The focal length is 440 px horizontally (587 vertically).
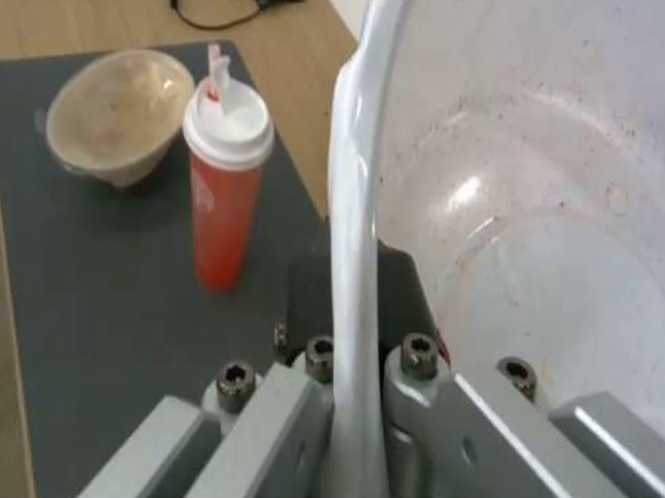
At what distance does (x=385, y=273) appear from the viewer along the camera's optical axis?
12.3 cm

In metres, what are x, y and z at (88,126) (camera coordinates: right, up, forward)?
(-0.327, 0.124, 0.557)

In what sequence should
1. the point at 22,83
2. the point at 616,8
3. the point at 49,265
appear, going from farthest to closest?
the point at 22,83 → the point at 49,265 → the point at 616,8

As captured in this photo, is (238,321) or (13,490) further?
(13,490)

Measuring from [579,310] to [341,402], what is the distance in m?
0.131

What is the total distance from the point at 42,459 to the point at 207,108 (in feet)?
0.980

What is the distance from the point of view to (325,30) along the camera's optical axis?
0.921 m

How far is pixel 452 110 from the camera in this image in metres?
0.173

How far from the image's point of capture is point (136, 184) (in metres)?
0.576

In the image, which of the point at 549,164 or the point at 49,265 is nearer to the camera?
the point at 549,164

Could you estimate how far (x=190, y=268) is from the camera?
54.0 centimetres

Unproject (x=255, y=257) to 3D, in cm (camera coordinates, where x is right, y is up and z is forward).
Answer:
(-10.5, -0.8, 58.0)

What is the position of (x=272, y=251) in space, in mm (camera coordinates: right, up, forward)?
(-83, -2, 592)

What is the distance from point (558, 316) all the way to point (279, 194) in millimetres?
494

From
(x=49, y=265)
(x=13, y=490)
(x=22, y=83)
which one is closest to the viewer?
(x=49, y=265)

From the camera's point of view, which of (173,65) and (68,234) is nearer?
(68,234)

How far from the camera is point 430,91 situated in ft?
0.551

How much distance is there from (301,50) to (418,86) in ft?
2.428

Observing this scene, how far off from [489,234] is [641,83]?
0.071 meters

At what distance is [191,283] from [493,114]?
0.433m

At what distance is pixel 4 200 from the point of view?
0.510 meters

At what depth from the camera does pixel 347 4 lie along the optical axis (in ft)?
3.133

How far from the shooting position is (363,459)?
0.094 m
